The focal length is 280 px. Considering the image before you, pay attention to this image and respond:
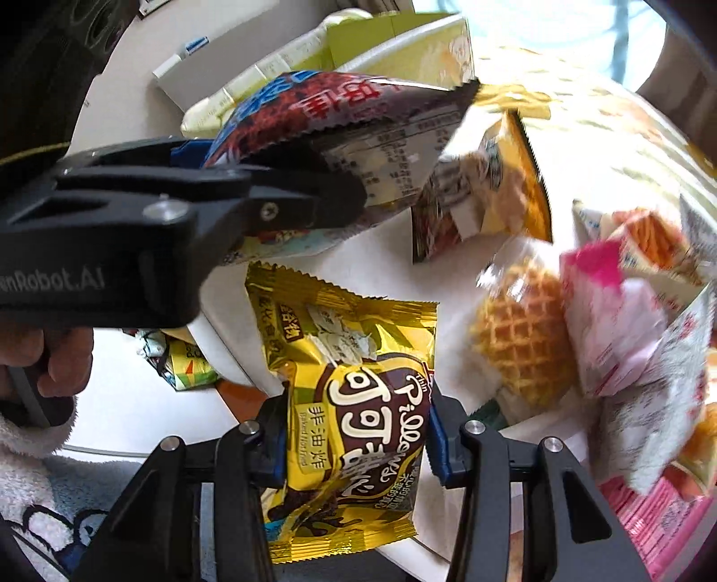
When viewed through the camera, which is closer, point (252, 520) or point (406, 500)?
point (252, 520)

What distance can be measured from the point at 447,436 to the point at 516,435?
2.94 inches

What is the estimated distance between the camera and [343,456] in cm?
7.0

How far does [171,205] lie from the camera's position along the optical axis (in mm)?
36

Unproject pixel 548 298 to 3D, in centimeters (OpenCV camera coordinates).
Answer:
(10.2, -0.3, 12.3)

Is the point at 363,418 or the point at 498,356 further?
the point at 498,356

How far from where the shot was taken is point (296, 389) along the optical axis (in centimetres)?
7.5

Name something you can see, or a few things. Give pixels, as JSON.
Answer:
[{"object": "Sponge Crunch bag", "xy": [350, 121]}, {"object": "pink packet", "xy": [605, 309]}, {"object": "clear-wrapped waffle", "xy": [520, 336]}]

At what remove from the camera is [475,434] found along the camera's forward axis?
2.76 inches

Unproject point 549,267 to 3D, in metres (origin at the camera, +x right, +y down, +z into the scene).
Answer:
(0.109, -0.021, 0.131)

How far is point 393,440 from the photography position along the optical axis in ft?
0.25

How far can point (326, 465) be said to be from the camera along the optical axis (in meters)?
0.07

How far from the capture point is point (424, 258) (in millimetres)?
160

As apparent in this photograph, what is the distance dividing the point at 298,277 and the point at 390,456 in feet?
0.21

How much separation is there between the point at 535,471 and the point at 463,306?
0.333 feet

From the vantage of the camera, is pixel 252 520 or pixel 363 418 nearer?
pixel 252 520

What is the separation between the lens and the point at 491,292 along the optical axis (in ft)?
0.46

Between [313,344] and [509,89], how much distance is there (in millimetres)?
317
